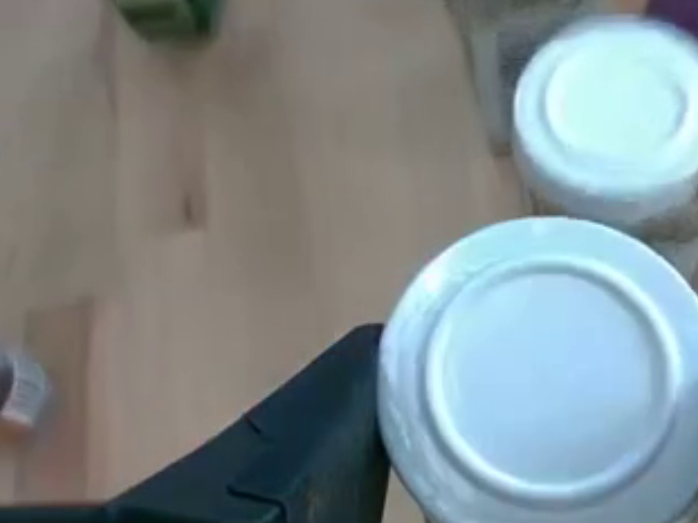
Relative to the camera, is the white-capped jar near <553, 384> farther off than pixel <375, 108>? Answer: no
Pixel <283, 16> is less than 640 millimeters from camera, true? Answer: yes
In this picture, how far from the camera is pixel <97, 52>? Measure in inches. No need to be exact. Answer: 16 inches
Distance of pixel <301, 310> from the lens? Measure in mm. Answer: 315 millimeters
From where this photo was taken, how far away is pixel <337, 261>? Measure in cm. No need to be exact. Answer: 27 centimeters
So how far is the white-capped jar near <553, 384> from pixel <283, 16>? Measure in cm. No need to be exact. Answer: 27 centimeters
